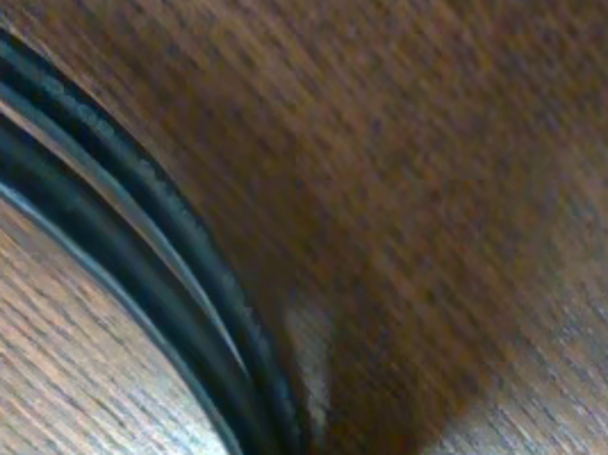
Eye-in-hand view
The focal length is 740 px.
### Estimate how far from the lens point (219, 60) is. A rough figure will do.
76 millimetres

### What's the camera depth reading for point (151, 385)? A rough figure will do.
88 millimetres

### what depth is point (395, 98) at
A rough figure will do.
76 millimetres

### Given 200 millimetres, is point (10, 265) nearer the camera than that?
yep

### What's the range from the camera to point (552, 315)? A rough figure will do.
82 millimetres

